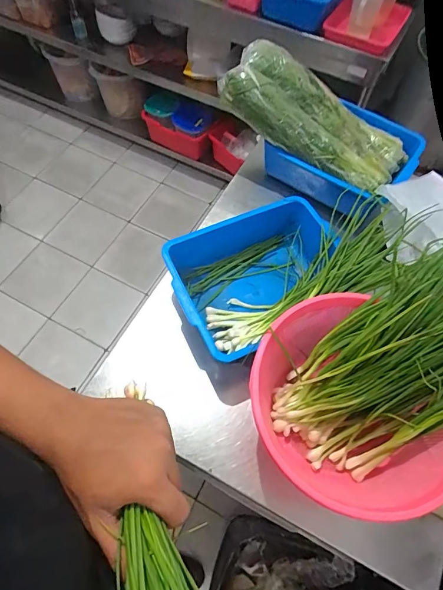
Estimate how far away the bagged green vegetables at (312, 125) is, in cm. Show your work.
Endpoints: (236, 65), (388, 183)
Real size ≈ 40.3 cm
Apparent size = sqrt((388 - 236)^2 + (183 - 65)^2) = 192 px
Focal length ≈ 370 px
Depth = focal length * real size / apparent size = 370 * 40.3 / 192 = 77.7 cm
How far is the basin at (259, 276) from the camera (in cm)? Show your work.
Endpoints: (170, 282), (328, 224)
Real size ≈ 30.5 cm
Apparent size = sqrt((328 - 170)^2 + (282 - 224)^2) = 168 px
Depth = focal length * real size / apparent size = 370 * 30.5 / 168 = 67.2 cm
